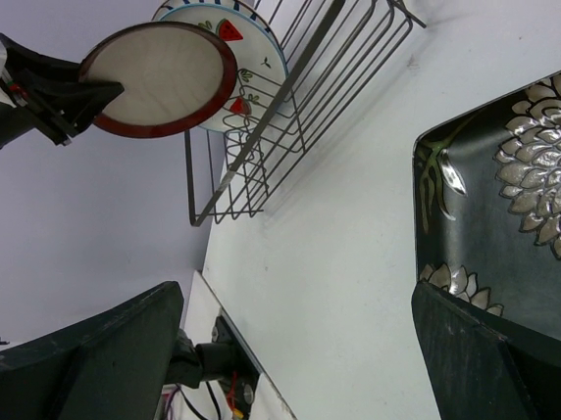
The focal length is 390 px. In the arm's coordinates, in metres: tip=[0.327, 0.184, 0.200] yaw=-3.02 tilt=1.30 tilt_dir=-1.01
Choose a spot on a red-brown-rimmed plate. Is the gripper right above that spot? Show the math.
Red-brown-rimmed plate: pixel (175, 69)
Spot straight below the gripper: (544, 296)
Error right in the picture ≈ -0.317 m
Error up in the picture ≈ 0.294 m
Picture right, in the arm's axes = (cos(yaw), sin(yaw)) = (cos(-3.02), sin(-3.02)) = (-0.993, -0.121)
Picture up, in the arm's axes = (-sin(yaw), cos(yaw)) = (0.121, -0.993)
Move = error right × picture right + error up × picture up = -0.317 × (-0.993, -0.121) + 0.294 × (0.121, -0.993) = (0.350, -0.254) m
Goal = tip + move = (0.327, 0.184) + (0.350, -0.254) = (0.677, -0.070) m
Distance to move = √(0.350² + (-0.254)²) = 0.432 m
Lined up (within 0.02 m)? 0.432 ≥ 0.02, so no
